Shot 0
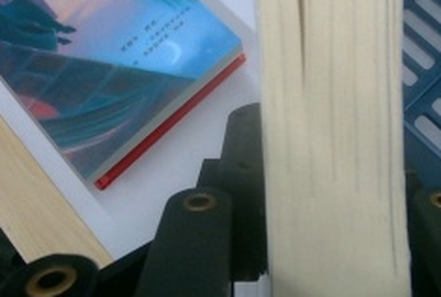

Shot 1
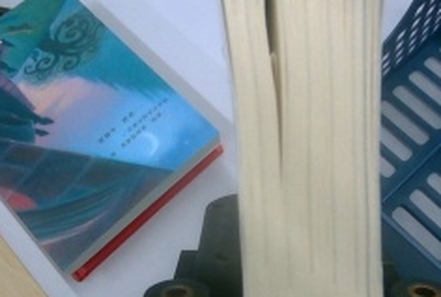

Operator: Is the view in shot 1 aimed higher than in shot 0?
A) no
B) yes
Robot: B)
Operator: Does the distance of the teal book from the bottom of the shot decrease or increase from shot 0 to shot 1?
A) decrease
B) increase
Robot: A)
